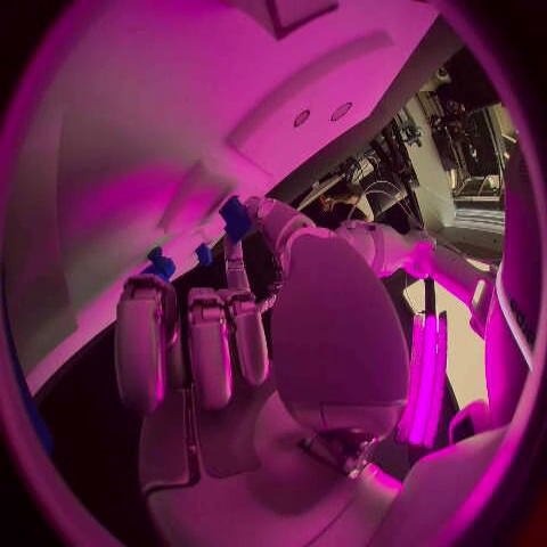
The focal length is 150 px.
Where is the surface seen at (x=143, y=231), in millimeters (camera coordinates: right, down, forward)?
(-84, -23, 80)

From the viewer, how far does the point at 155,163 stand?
50 millimetres

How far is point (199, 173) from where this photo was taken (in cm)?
7.3

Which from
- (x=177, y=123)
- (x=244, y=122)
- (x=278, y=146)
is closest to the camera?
(x=177, y=123)

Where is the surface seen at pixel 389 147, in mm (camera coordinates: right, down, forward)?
(422, -359, 371)

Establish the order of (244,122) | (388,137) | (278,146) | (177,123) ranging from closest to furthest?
(177,123)
(244,122)
(278,146)
(388,137)

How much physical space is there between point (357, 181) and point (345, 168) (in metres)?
0.150

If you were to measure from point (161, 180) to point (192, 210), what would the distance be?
35mm

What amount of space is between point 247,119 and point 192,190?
1.76 inches

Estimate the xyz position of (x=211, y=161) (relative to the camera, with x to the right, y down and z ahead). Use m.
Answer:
(-0.034, -0.053, 0.077)

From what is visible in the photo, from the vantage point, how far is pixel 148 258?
112mm

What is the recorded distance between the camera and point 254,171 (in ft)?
0.409

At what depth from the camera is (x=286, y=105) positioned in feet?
0.198

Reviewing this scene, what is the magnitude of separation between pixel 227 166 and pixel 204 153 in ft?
0.083

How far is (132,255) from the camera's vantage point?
89mm

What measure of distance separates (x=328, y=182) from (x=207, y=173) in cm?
150.8

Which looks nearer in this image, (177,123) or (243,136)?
(177,123)

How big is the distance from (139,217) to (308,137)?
0.138 m

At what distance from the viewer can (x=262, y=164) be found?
110mm

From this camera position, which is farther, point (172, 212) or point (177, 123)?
point (172, 212)

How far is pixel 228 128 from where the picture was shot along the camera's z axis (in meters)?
0.063

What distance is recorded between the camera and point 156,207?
7.4cm

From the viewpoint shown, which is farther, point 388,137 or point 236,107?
point 388,137
